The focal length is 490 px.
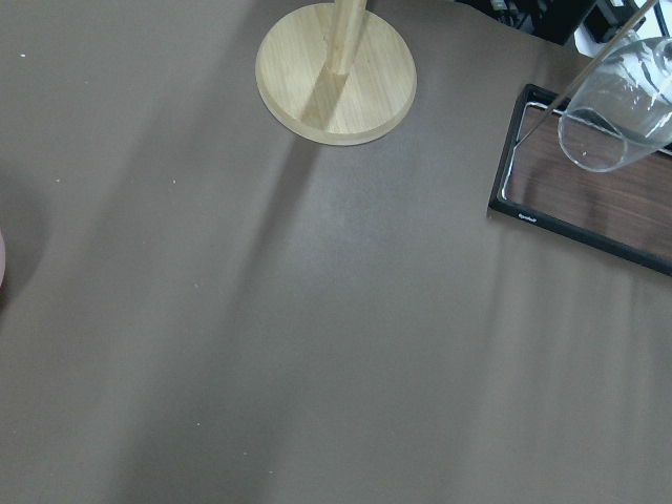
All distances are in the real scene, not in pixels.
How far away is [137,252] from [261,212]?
10.3 centimetres

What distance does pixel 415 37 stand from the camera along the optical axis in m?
0.481

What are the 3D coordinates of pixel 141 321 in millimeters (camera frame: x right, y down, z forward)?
(-149, 54, 368)

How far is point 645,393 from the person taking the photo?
395mm

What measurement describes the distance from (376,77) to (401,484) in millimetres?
345

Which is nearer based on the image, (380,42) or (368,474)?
(368,474)

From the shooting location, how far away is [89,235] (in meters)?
0.384

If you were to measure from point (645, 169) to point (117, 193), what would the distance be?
0.477 m

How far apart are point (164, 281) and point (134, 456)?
0.126m

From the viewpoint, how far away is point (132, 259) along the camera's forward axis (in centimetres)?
38.2

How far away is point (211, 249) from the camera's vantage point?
0.392 metres

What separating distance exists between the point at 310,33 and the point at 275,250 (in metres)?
0.214

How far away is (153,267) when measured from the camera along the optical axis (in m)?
0.382

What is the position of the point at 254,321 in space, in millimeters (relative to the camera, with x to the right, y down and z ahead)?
(-64, 56, 377)

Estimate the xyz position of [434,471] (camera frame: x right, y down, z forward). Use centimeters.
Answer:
(7.1, 16.4, 35.8)

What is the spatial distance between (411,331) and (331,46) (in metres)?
0.252

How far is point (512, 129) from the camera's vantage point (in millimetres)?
455

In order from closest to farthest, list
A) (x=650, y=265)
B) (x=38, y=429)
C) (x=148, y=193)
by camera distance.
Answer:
(x=38, y=429) < (x=148, y=193) < (x=650, y=265)

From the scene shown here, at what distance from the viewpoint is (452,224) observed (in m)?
0.422

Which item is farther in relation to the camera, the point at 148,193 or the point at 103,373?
the point at 148,193

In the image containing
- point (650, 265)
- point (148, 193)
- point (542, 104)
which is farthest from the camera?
point (542, 104)

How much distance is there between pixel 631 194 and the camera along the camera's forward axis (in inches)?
17.66
